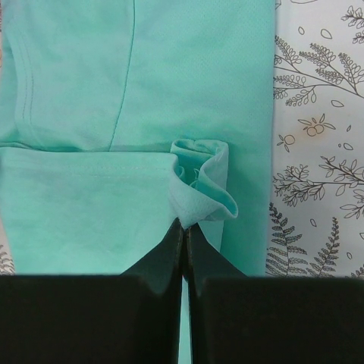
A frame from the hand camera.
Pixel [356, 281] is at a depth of 1.3 inches.
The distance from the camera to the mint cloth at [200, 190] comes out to 6.2 inches.
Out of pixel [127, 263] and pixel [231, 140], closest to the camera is pixel [231, 140].
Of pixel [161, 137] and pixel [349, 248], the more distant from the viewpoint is pixel [161, 137].
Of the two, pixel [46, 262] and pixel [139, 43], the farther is pixel [46, 262].
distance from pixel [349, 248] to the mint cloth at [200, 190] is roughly 3.6 inches
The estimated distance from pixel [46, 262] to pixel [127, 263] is 3.1 inches.
